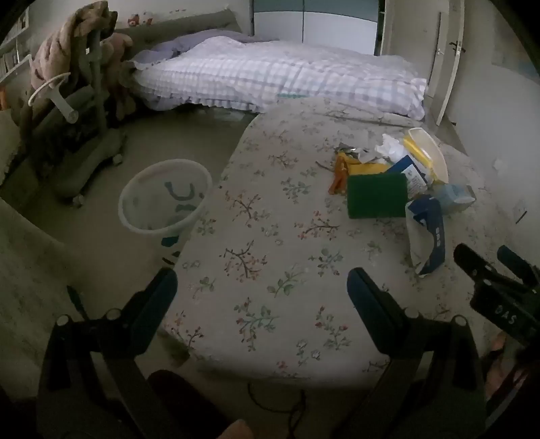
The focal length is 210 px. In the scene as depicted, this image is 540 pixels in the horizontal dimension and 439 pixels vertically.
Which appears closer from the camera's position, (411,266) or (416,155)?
(411,266)

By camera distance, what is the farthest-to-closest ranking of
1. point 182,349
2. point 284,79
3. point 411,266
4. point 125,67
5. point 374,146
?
1. point 125,67
2. point 284,79
3. point 374,146
4. point 411,266
5. point 182,349

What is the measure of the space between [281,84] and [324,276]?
588 millimetres

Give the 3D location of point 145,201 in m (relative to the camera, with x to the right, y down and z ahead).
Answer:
(-0.247, -0.024, 0.392)

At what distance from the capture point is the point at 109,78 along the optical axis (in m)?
0.92

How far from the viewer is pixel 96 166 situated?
822 millimetres

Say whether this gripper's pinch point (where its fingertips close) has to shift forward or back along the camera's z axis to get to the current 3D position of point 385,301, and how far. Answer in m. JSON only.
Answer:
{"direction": "back", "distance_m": 0.058}

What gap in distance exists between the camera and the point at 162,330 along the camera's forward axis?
19.1 centimetres

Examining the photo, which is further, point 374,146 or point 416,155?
point 374,146

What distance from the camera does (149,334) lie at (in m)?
0.07

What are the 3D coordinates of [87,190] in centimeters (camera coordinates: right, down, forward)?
(-88.9, -11.2, 77.9)

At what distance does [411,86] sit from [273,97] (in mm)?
426

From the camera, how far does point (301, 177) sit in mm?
326

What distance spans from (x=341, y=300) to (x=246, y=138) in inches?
13.94

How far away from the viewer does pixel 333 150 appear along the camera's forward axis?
378 millimetres

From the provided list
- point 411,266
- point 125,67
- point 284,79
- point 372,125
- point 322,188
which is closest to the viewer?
point 411,266

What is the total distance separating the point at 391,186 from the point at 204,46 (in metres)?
1.45

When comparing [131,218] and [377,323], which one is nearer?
[377,323]

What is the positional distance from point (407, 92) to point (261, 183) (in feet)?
1.50

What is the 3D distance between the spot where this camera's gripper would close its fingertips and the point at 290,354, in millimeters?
113

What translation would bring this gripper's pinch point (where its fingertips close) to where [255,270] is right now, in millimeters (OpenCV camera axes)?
(-6, 30, 97)

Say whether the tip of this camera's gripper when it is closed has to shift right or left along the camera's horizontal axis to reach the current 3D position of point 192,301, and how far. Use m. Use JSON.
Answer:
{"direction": "left", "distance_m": 0.076}

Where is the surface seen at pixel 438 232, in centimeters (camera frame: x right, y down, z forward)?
(23.9, 2.6, 20.5)

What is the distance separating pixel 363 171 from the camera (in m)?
0.30

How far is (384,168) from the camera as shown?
0.967 ft

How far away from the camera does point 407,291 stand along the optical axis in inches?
7.75

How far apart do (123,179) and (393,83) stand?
3.626ft
